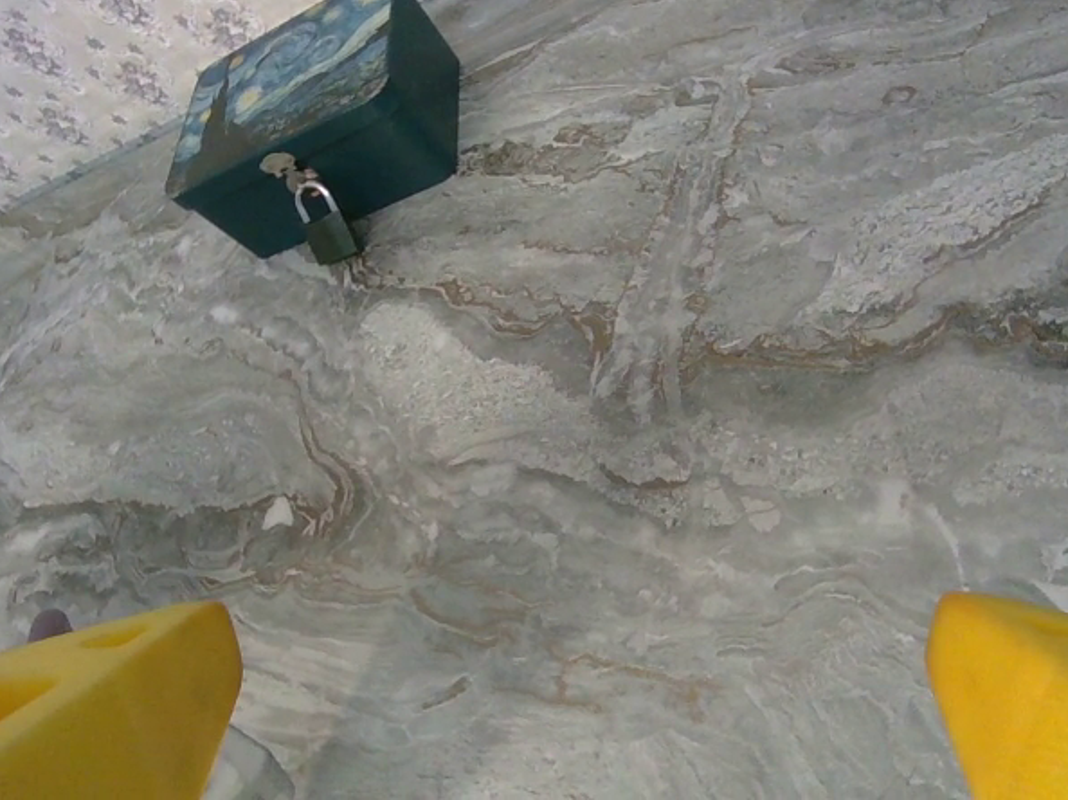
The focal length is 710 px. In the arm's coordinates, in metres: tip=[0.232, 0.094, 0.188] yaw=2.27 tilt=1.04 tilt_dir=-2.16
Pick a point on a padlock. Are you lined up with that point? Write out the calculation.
Padlock: at (330, 224)
Where the gripper would land if lowered vertically: (817, 720)
Error right in the picture ≈ -0.235 m
Error up in the picture ≈ 0.284 m
Picture right, in the arm's axes = (cos(yaw), sin(yaw)) = (cos(2.27), sin(2.27)) = (-0.644, 0.765)
Picture up, in the arm's axes = (-sin(yaw), cos(yaw)) = (-0.765, -0.644)
Move = error right * picture right + error up * picture up = -0.235 * (-0.644, 0.765) + 0.284 * (-0.765, -0.644) = (-0.066, -0.363) m
Target = tip + move = (0.232, 0.094) + (-0.066, -0.363) = (0.166, -0.269) m
Length of the move = sqrt((-0.066)^2 + (-0.363)^2) = 0.369 m
Lined up (within 0.02 m)? 0.369 >= 0.02, so no
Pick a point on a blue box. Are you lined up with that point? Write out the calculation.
Blue box: at (314, 98)
Where the gripper would land if lowered vertically: (817, 720)
Error right in the picture ≈ -0.211 m
Error up in the picture ≈ 0.330 m
Picture right, in the arm's axes = (cos(yaw), sin(yaw)) = (cos(2.27), sin(2.27)) = (-0.644, 0.765)
Picture up, in the arm's axes = (-sin(yaw), cos(yaw)) = (-0.765, -0.644)
Move = error right * picture right + error up * picture up = -0.211 * (-0.644, 0.765) + 0.330 * (-0.765, -0.644) = (-0.117, -0.374) m
Target = tip + move = (0.232, 0.094) + (-0.117, -0.374) = (0.115, -0.280) m
Length of the move = sqrt((-0.117)^2 + (-0.374)^2) = 0.392 m
Lined up (within 0.02 m)? 0.392 >= 0.02, so no
